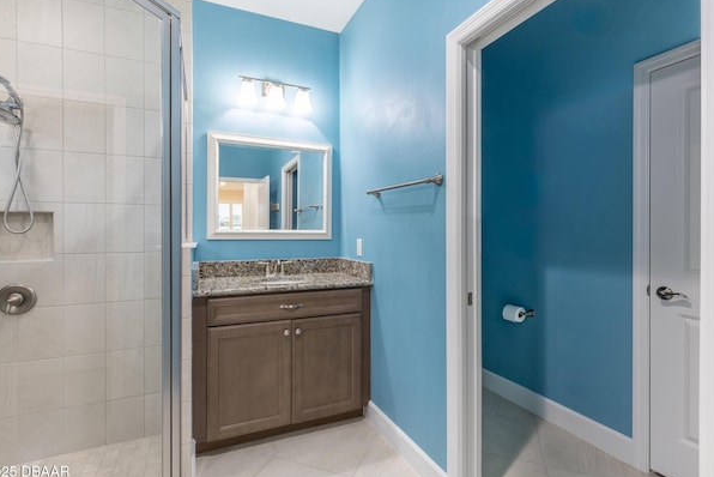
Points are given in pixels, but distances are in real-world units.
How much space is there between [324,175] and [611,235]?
187 cm

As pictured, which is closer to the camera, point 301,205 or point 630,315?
point 630,315

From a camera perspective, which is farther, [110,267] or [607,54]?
[607,54]

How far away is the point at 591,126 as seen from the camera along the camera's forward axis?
6.66 feet

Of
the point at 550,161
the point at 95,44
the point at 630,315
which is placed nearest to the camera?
the point at 95,44

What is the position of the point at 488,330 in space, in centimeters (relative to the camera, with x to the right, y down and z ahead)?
(101, 71, 272)

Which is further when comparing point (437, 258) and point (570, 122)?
point (570, 122)

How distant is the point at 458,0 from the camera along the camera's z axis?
5.01ft

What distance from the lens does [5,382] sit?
1376 millimetres

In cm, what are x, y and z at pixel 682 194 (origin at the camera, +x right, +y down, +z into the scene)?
(152, -20, 166)

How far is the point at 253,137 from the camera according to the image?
250 centimetres

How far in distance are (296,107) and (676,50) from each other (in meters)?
2.15

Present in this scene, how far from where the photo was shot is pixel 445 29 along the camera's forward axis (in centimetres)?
160

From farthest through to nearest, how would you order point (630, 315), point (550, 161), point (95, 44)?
point (550, 161)
point (630, 315)
point (95, 44)

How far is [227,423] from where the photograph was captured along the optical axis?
1.91m

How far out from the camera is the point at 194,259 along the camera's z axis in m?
2.33

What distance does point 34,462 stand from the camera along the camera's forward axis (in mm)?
1462

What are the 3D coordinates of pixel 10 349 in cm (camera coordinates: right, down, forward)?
(-136, 43, 138)

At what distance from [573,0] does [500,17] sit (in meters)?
1.15

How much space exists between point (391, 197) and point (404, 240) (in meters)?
0.28

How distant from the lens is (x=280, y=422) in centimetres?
202

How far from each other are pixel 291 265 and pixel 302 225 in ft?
1.01

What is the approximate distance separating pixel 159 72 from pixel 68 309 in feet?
3.58
